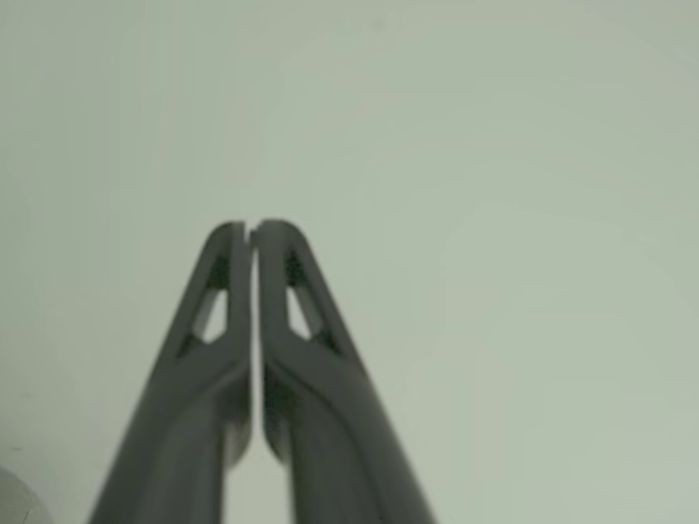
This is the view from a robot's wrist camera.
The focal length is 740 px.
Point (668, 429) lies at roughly 88.4cm from the camera.
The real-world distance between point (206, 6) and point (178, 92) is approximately 7.6cm.
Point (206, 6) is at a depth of 53.0cm.
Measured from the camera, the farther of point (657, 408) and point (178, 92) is point (657, 408).
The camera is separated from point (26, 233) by 64.0cm.
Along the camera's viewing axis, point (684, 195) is 68.7cm out.
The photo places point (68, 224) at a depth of 63.9cm.
